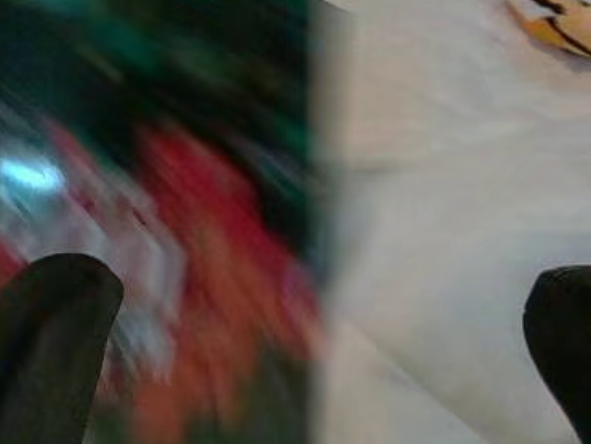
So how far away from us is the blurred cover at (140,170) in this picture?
Roughly 0.22 meters.

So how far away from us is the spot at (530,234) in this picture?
Roughly 0.28 meters.

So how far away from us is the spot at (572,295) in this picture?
Roughly 0.09 meters.

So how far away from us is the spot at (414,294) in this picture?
Roughly 0.27 meters.

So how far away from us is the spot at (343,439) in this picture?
Roughly 0.23 meters.

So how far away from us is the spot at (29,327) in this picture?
Roughly 0.07 meters.

